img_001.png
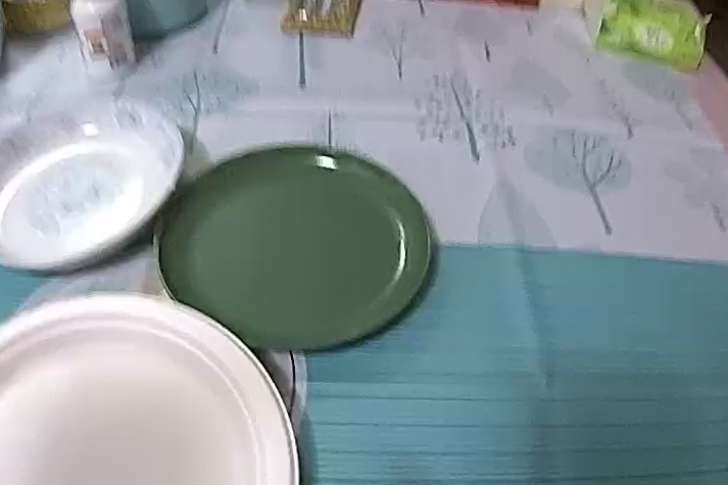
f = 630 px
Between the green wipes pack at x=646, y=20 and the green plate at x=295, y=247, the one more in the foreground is the green plate.
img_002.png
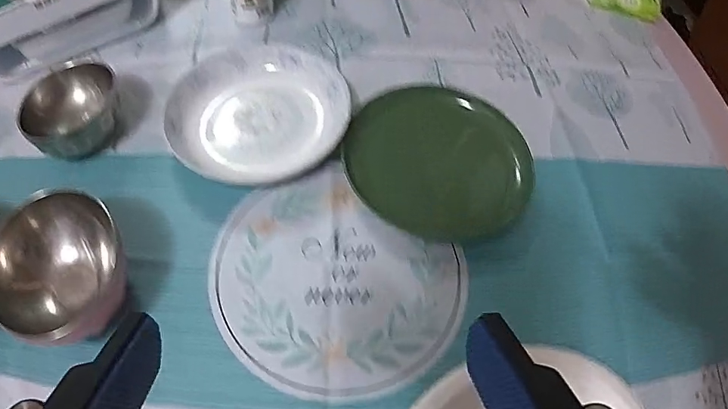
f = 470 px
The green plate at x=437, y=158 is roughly 17.7 centimetres across.
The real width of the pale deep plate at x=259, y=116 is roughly 17.8 centimetres.
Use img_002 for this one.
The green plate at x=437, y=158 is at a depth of 41.5 centimetres.
